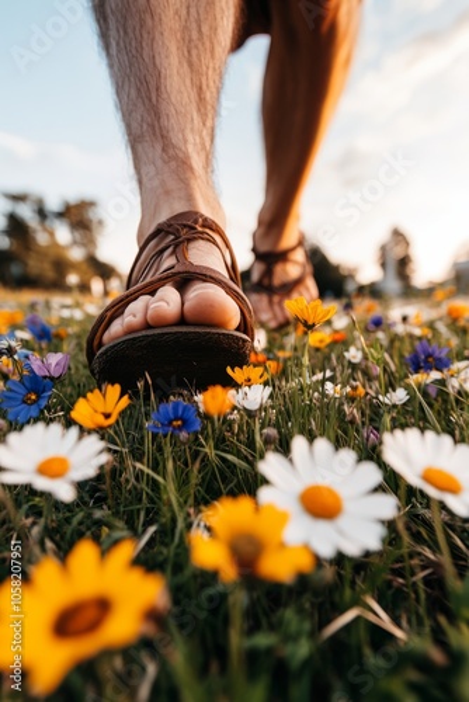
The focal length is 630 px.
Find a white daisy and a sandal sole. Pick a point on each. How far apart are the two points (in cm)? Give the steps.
White daisy: at (327, 499), depth ≈ 24.8 cm
Sandal sole: at (172, 358), depth ≈ 40.6 cm
Difference in the image plane ≈ 9.4 cm
Depth difference = 40.6 − 24.8 = 15.8 cm
Straight-line distance = √(difference in the image plane² + depth difference²) = √(9.4² + 15.8²) = 18.4 cm
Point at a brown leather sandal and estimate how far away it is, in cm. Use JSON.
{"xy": [179, 340], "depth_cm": 39.8}
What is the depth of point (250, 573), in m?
0.215
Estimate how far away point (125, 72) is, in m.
0.476
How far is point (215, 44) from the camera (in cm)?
49.3
